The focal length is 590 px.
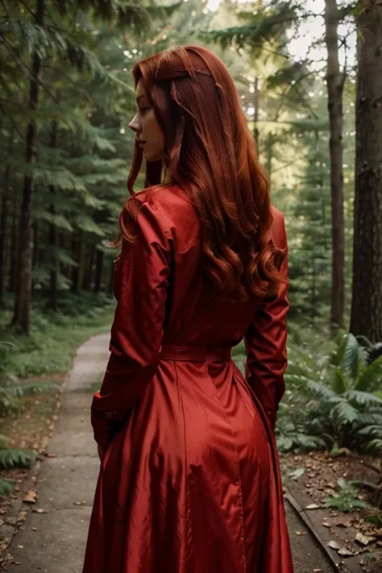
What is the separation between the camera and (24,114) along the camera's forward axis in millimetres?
8695

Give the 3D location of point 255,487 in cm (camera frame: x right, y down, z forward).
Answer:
(22, 70, 203)

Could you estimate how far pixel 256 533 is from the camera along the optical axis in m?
2.03

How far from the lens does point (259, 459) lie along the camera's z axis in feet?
6.74

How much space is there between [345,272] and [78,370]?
10314 millimetres

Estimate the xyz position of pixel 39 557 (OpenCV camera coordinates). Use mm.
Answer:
(-1021, 1820, 3945)

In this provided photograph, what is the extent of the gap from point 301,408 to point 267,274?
182 inches

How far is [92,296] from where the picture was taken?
2719 cm

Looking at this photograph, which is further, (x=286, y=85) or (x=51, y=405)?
(x=286, y=85)

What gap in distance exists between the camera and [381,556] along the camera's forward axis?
143 inches

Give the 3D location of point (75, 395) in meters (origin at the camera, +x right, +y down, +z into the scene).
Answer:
(-1.79, 1.68, 9.08)

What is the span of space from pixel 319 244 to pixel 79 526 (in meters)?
13.9

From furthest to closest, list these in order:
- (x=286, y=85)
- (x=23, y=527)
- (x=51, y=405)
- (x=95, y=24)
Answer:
(x=286, y=85) → (x=95, y=24) → (x=51, y=405) → (x=23, y=527)

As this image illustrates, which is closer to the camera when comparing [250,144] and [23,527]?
[250,144]

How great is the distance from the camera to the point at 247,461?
200 cm

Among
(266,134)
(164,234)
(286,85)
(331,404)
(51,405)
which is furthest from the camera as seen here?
(266,134)

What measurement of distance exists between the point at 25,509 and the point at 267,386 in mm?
3270

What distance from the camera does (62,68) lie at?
14453 millimetres

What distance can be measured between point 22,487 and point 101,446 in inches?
140

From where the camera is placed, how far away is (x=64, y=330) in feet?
59.1

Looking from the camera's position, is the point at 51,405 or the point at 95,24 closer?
the point at 51,405

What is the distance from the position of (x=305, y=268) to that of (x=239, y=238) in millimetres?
14133

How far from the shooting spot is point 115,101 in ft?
42.1
